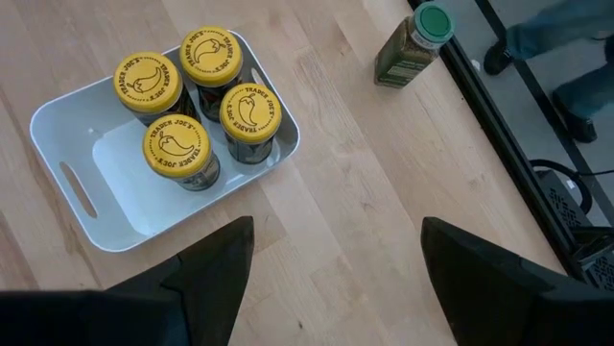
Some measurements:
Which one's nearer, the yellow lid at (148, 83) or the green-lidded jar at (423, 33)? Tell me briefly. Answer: Looks like the yellow lid.
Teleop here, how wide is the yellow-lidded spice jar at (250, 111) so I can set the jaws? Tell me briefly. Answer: 0.046 m, roughly.
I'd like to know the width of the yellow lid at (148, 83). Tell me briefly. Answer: About 0.050 m across.
